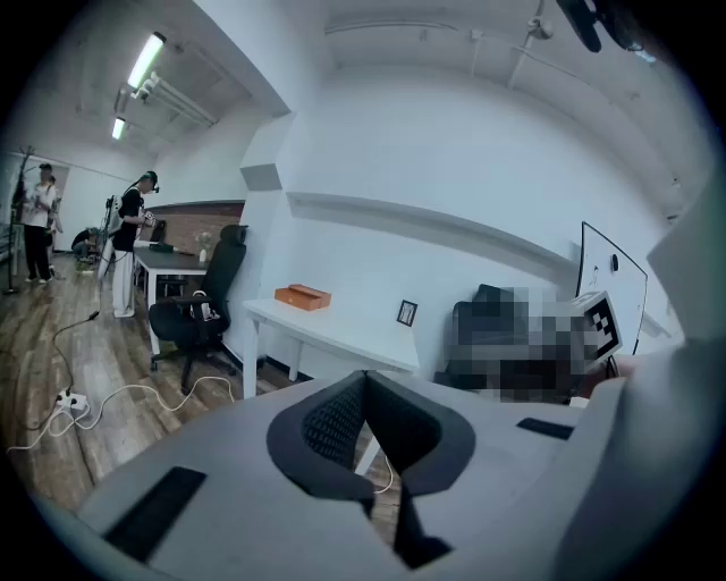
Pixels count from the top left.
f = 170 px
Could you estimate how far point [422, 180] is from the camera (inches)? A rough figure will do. 37 in
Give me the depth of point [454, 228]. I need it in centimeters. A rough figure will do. 106 cm
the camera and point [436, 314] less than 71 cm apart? No
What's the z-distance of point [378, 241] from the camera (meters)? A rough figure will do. 1.19 m
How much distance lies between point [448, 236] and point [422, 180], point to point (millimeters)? 406 mm
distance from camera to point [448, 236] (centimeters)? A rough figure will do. 107 cm
